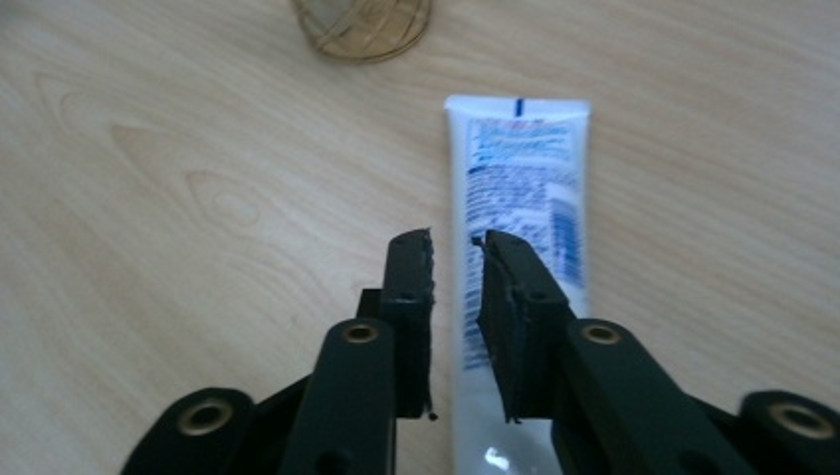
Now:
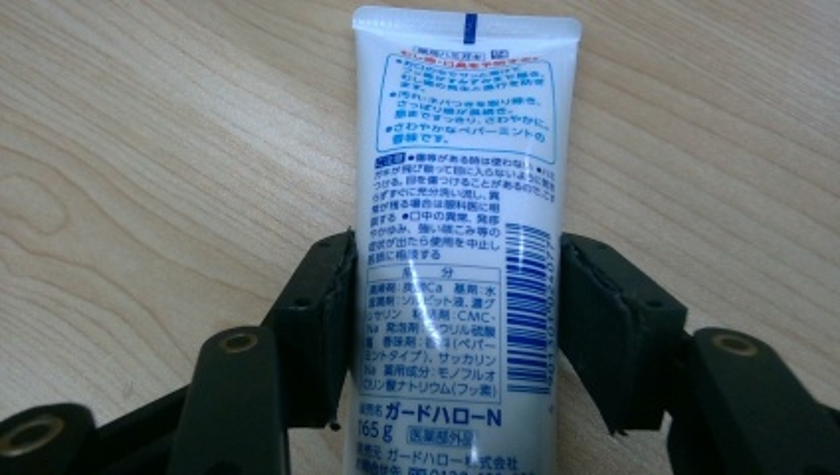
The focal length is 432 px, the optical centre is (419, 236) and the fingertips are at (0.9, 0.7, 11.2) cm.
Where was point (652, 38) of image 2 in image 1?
[638, 115]
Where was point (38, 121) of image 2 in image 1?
[244, 161]
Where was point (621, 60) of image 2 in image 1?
[618, 127]
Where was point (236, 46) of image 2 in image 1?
[369, 120]
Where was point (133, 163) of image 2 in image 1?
[302, 185]
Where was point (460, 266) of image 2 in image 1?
[524, 217]
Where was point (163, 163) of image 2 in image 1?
[321, 185]
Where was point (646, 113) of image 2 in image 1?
[638, 157]
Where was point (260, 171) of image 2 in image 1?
[382, 190]
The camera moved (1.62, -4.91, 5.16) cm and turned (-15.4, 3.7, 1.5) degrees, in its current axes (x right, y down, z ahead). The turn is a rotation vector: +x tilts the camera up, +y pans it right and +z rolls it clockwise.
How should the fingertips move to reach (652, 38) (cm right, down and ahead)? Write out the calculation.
In image 1: (638, 115)
Lens distortion: small
Corrected for the turn = (638, 115) rotated by (15.4, -3.7, -1.5) degrees = (623, -24)
Disparity in y = -24 - 38 = -62 px
Pixels from centre = -24 - 236 = -260 px
Depth = (focal length × move down - pixels from centre × move ahead) / disparity = (432 × (-4.91) - (-260) × 5.16) / (-62) = (-2121.12 - (-1341.6)) / (-62) = -779.52 / (-62) = 12.6 cm
Right of the camera ≈ 6.9 cm
Down from the camera ≈ -5.9 cm
Offset = (right, down, depth) - fingertips = (6.9, -5.9, 12.6) - (0.9, 0.7, 11.2) = (6.0, -6.6, 1.4) cm
Is that point where the fingertips would close? no
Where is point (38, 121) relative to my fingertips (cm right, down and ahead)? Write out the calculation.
In image 1: (244, 161)
Lens distortion: small
Corrected for the turn = (244, 161) rotated by (15.4, -3.7, -1.5) degrees = (189, 33)
Disparity in x = 189 - 38 = 151 px
Pixels from centre = 189 - 419 = -230 px
Depth = (focal length × move right - pixels from centre × move ahead) / disparity = (432 × 1.62 - (-230) × 5.16) / 151 = (699.84 - (-1186.8)) / 151 = 1886.64 / 151 = 12.5 cm
Right of the camera = (x - centre x) × depth / focal length = (38 - 419) × 12.5 / 432 = -11.0 cm
Down from the camera = (y - centre y) × depth / focal length = (121 - 236) × 12.5 / 432 = -3.3 cm
Offset = (right, down, depth) - fingertips = (-11.0, -3.3, 12.5) - (0.9, 0.7, 11.2) = (-11.9, -4.0, 1.3) cm
Is that point where the fingertips would close? no
